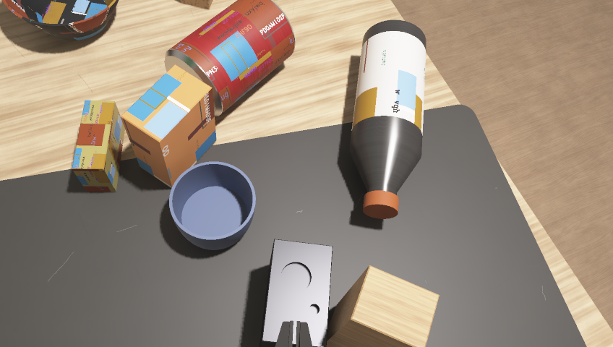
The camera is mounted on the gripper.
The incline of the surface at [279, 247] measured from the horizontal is 0 degrees.
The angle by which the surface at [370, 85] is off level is 47 degrees.
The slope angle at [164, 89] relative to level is 0 degrees.
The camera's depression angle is 62 degrees.
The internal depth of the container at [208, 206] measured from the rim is 37 mm.
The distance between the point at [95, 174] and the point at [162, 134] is 79 mm.
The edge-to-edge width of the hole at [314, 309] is 7 mm.
